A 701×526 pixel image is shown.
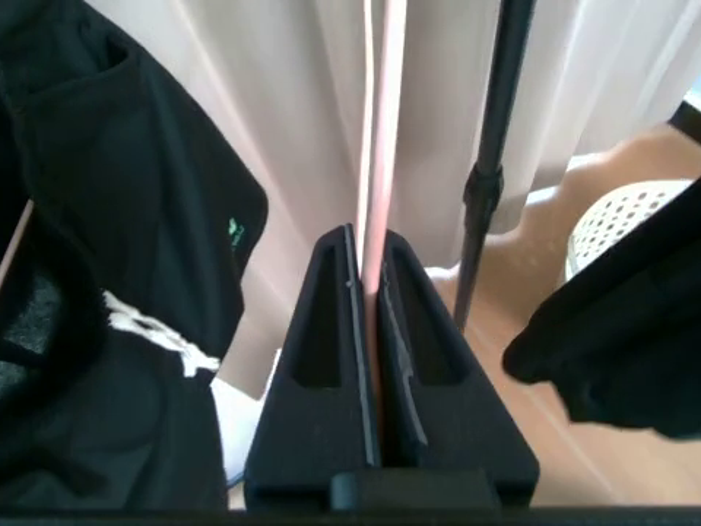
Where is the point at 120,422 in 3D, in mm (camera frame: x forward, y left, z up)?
(343, 170, -118)

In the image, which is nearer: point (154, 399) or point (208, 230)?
point (154, 399)

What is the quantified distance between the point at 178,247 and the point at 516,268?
1.056m

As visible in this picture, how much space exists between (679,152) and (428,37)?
107.9 cm

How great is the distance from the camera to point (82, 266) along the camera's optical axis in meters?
0.292

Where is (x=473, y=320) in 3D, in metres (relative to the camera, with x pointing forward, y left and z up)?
(1.249, -0.316, -0.148)

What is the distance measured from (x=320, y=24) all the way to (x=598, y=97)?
0.828 m

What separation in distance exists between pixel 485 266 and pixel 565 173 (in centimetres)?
38.4

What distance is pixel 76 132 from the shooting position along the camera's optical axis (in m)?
0.316

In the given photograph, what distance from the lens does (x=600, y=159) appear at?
55.65 inches

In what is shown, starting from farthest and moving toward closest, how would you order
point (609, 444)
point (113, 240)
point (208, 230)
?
point (609, 444), point (208, 230), point (113, 240)

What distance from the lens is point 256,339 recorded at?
1064mm

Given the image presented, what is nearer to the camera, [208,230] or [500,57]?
[500,57]

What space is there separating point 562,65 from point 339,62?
18.46 inches

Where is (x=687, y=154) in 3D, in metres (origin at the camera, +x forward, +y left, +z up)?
(1.369, -0.936, 0.304)

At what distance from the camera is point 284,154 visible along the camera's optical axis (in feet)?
2.262

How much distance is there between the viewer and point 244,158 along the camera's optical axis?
2.146 feet

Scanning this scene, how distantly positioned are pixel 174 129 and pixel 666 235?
1.276 feet

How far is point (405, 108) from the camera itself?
2.563 ft

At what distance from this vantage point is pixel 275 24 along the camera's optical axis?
1.622ft

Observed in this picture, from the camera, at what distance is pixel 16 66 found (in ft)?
0.906

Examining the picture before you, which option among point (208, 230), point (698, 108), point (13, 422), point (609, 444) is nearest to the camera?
point (13, 422)

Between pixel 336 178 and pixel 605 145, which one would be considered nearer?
pixel 336 178
